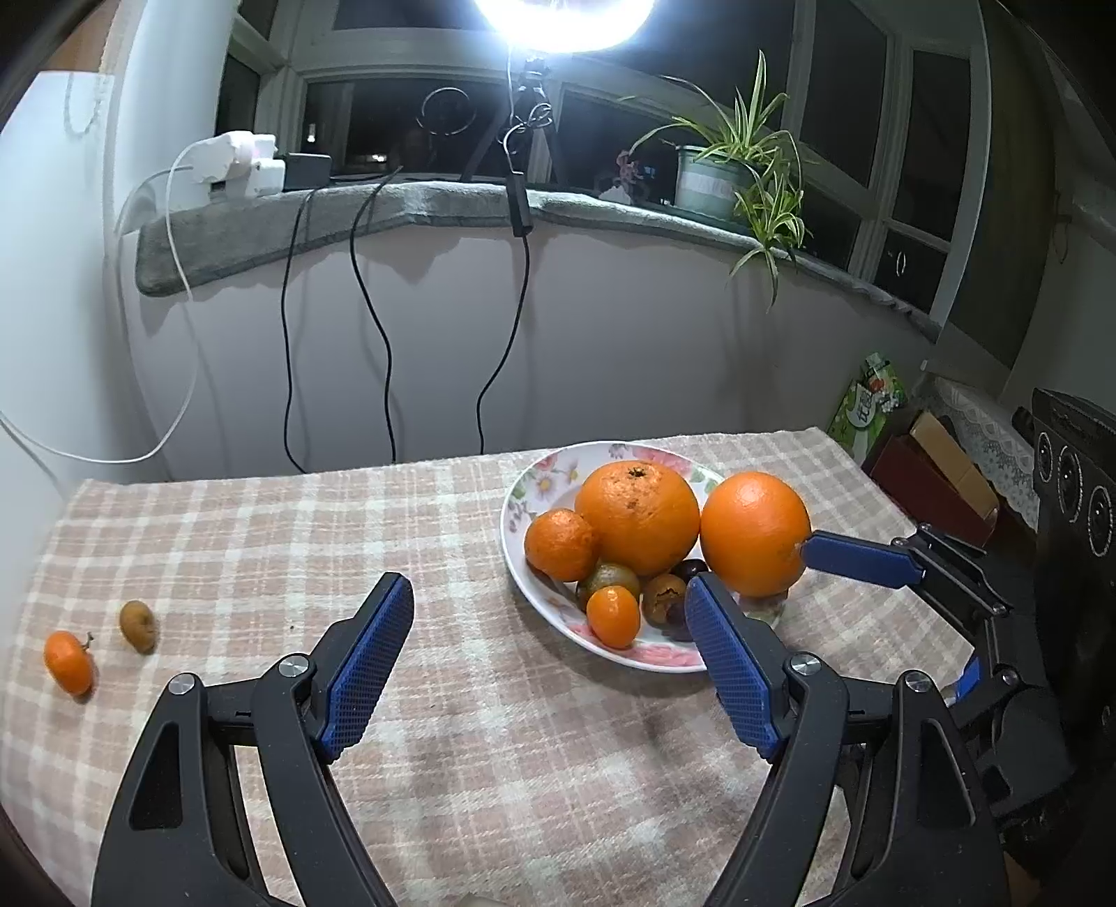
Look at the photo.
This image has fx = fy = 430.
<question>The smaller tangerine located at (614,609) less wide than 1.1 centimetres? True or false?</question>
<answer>False</answer>
